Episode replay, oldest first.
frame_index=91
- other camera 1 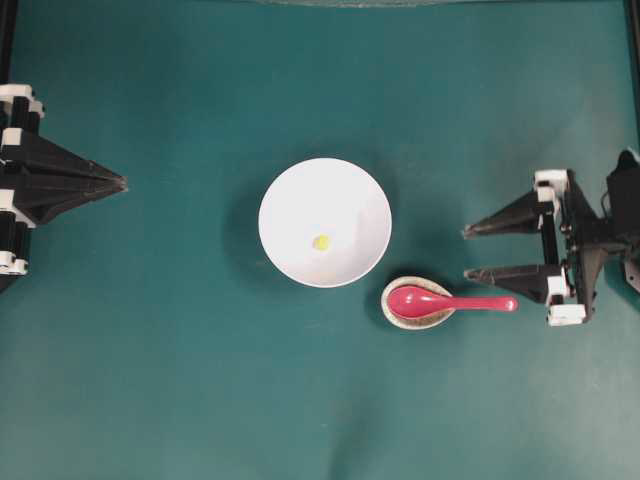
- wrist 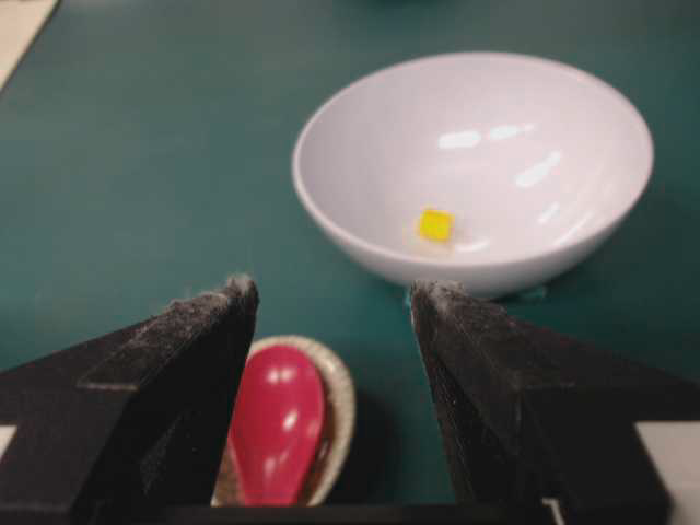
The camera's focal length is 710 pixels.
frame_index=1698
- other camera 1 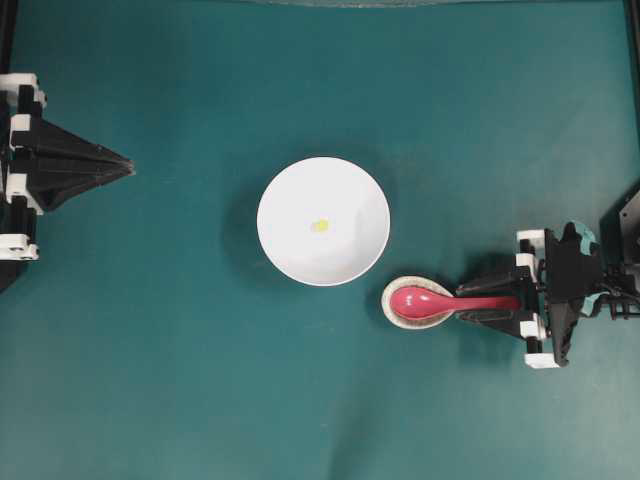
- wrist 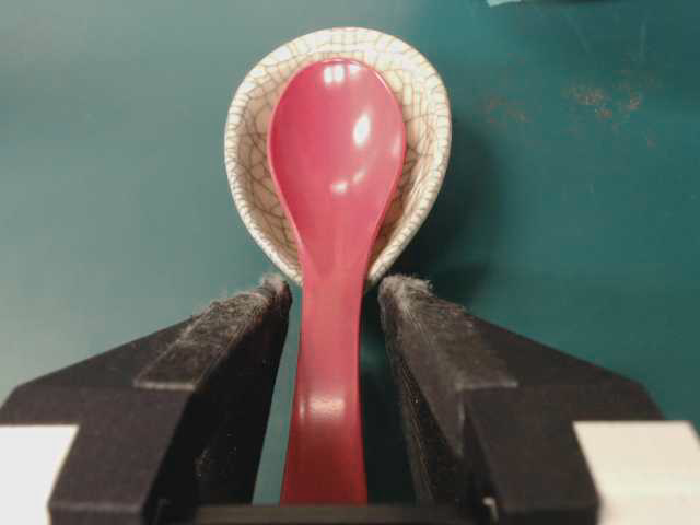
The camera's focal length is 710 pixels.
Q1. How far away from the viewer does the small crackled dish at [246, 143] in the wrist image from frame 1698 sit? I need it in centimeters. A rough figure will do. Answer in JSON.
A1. {"answer_cm": 20}

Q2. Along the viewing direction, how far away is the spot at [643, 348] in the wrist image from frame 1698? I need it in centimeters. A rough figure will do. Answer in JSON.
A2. {"answer_cm": 18}

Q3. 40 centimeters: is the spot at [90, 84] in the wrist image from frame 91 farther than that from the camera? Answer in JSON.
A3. {"answer": true}

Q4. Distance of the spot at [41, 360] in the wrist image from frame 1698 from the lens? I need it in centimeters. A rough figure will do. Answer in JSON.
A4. {"answer_cm": 20}

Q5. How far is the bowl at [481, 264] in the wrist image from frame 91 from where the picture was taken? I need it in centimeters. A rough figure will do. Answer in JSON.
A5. {"answer_cm": 26}

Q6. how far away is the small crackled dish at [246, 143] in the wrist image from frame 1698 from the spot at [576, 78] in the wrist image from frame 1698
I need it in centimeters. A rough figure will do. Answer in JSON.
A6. {"answer_cm": 11}

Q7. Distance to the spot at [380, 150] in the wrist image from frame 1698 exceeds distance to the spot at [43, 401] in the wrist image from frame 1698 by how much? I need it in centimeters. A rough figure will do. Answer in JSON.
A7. {"answer_cm": 11}

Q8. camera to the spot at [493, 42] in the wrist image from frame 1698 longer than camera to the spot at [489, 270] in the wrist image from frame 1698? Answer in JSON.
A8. {"answer": true}

